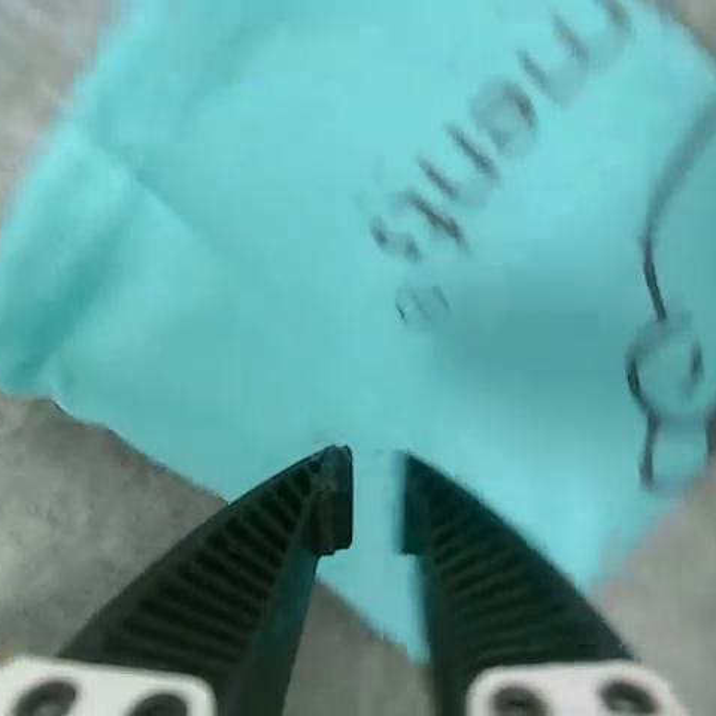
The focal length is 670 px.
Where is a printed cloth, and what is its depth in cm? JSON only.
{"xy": [503, 225], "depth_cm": 15.9}
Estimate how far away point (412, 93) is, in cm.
15.0
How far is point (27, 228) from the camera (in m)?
0.157
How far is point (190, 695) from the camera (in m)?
0.070
